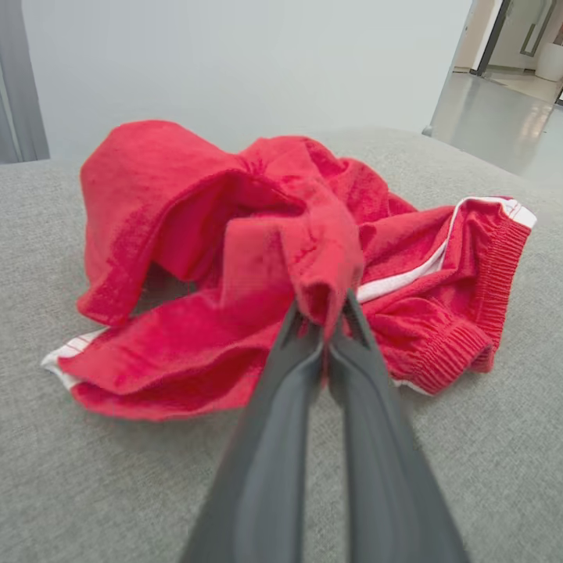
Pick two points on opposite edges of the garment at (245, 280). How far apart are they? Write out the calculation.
Actual span: about 21.4 cm
Endpoints: (85, 262), (505, 310)
Span in the image = sqrt((505 - 85)^2 + (310 - 262)^2) = 423 px
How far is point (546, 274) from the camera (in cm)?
31.0
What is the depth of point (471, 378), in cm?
20.6
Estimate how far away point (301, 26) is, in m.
0.698
